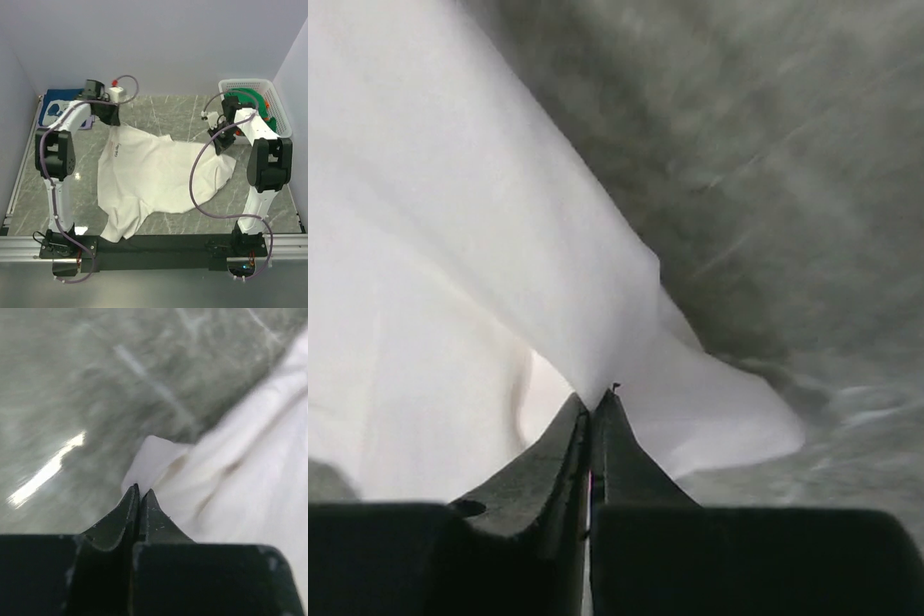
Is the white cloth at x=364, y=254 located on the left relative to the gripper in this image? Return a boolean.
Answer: True
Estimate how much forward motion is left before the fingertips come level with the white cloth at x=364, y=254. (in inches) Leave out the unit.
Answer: 3.1
